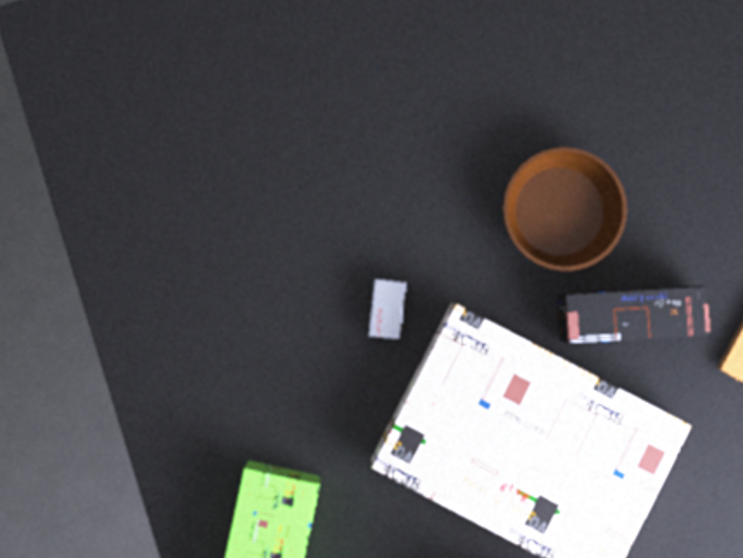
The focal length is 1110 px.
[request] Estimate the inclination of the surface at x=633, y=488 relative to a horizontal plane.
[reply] 0 degrees
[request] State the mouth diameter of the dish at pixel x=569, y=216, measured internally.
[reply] 107 millimeters
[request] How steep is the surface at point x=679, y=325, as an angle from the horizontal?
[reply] 0 degrees
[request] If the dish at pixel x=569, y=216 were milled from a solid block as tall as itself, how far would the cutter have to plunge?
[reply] 30 millimeters
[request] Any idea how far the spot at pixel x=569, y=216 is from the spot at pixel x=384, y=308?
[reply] 197 millimeters
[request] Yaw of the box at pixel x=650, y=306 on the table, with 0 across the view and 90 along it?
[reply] 3 degrees
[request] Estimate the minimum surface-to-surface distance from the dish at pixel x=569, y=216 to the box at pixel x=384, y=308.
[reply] 106 millimeters
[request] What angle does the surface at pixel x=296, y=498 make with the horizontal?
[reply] 0 degrees
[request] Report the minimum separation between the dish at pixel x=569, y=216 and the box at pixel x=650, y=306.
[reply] 22 millimeters
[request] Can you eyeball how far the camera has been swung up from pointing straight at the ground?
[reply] 1 degree
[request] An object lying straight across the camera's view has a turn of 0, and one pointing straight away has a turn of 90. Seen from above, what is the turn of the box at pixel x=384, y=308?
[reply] 84 degrees
